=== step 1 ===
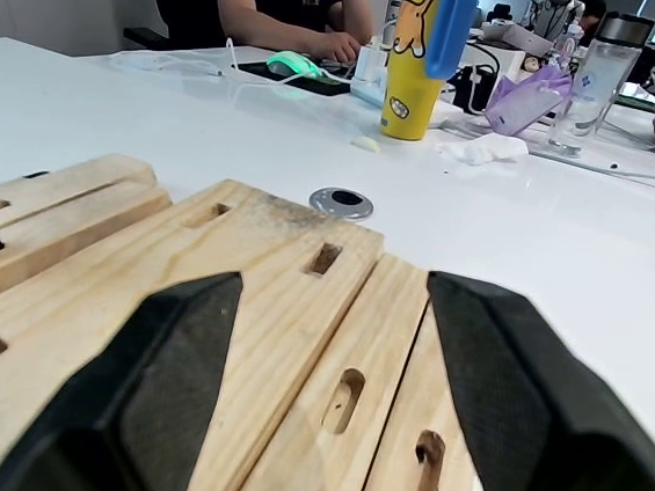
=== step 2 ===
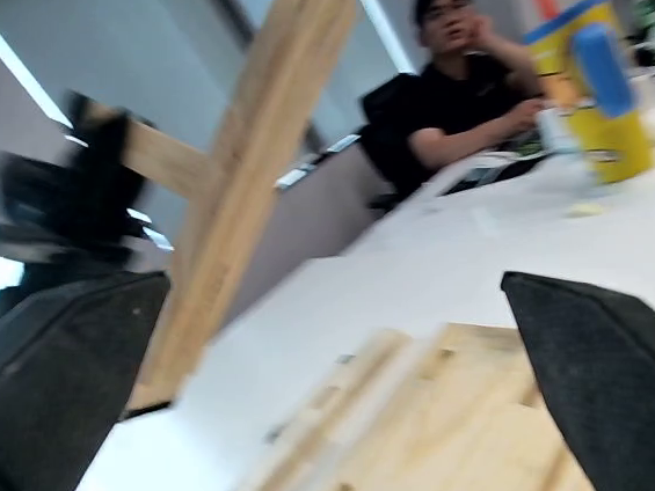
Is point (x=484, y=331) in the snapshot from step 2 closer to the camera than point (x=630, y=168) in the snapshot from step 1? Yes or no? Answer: Yes
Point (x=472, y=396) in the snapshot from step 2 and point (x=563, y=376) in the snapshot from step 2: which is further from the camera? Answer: Point (x=472, y=396) in the snapshot from step 2
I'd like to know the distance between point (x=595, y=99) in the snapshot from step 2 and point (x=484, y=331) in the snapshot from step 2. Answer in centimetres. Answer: 32.4 cm
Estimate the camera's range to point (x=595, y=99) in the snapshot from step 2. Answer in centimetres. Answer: 42.1 cm
